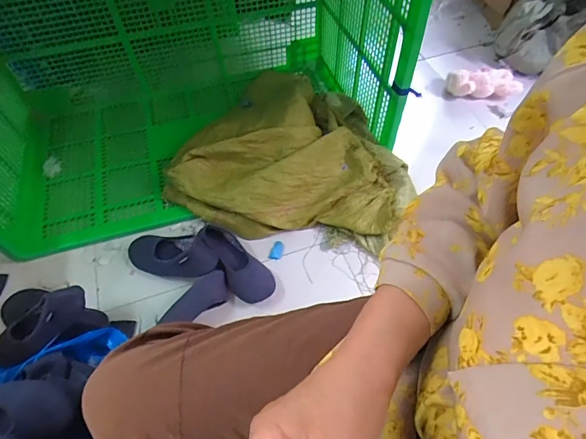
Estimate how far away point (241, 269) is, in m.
0.930
